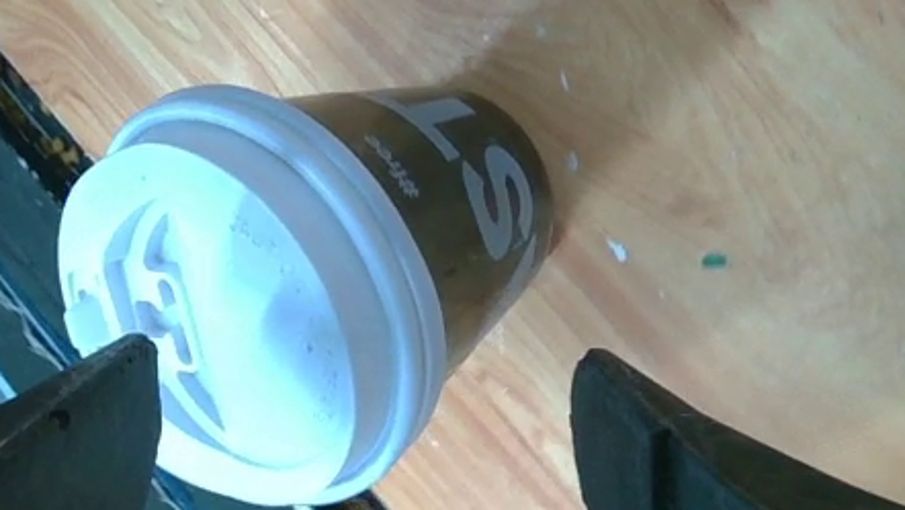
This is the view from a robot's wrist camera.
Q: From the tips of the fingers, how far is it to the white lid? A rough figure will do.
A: 3 cm
